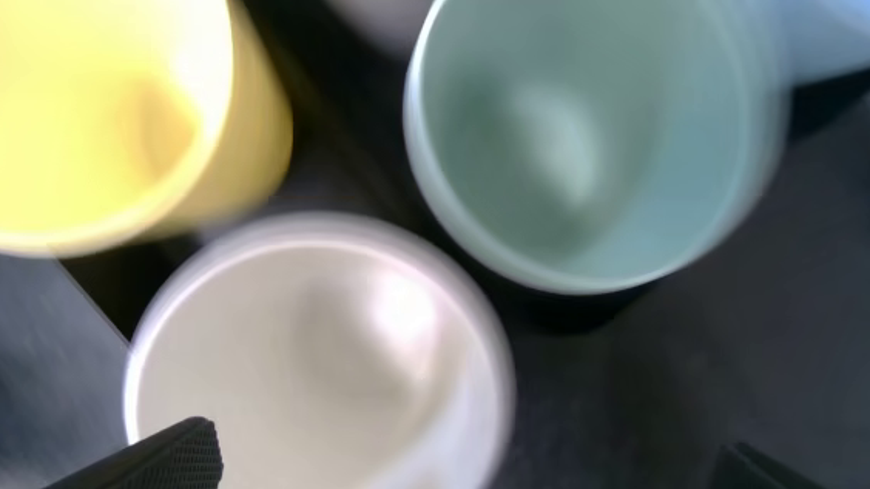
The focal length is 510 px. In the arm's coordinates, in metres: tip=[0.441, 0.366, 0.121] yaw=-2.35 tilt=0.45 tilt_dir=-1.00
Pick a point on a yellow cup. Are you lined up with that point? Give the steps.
Yellow cup: at (131, 111)
Spot straight below the gripper: (442, 363)
Offset right in the picture ≈ -0.107 m
Offset up in the picture ≈ 0.084 m
Picture right, in the arm's axes = (cos(yaw), sin(yaw)) = (cos(-2.35), sin(-2.35)) = (-0.703, -0.711)
Picture up, in the arm's axes = (-sin(yaw), cos(yaw)) = (0.711, -0.703)
Move = offset right × picture right + offset up × picture up = -0.107 × (-0.703, -0.711) + 0.084 × (0.711, -0.703) = (0.135, 0.017) m
New position = tip + move = (0.441, 0.366) + (0.135, 0.017) = (0.576, 0.383) m
Length of the move = √(0.135² + 0.017²) = 0.136 m
Lined up (within 0.02 m)? 0.136 ≥ 0.02, so no
